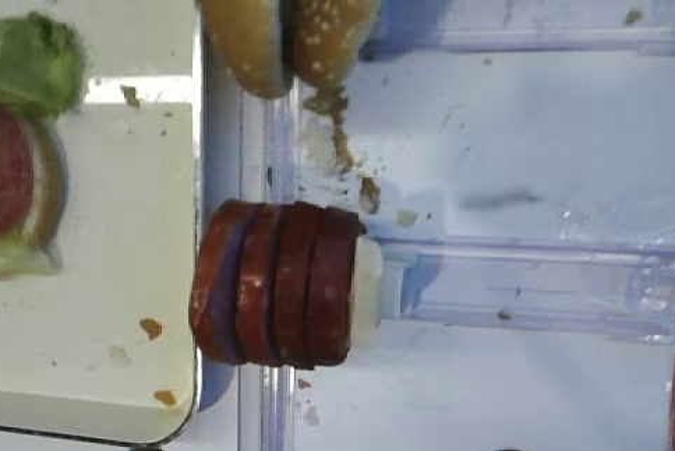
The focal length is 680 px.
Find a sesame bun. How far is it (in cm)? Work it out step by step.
Position in the image: (332, 28)
Opposite edges: (293, 43), (363, 43)
Apparent span = 363 − 293 = 70 px
Physical span ≈ 2.1 cm
Depth = focal length × physical span ÷ apparent span = 680 × 2.1 ÷ 70 = 20.4 cm
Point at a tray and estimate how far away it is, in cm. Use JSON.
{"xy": [43, 355], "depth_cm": 32.6}
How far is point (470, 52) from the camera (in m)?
0.27
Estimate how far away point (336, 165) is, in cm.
28.2
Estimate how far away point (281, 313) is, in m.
0.23
